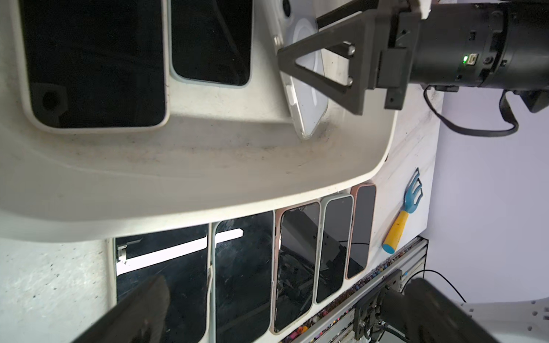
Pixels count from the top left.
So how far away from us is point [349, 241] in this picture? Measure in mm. The camera is 409 mm from point [349, 241].
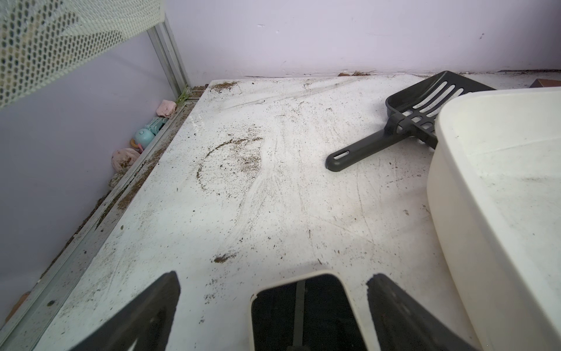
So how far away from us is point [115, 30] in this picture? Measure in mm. The camera is 152 mm from point [115, 30].
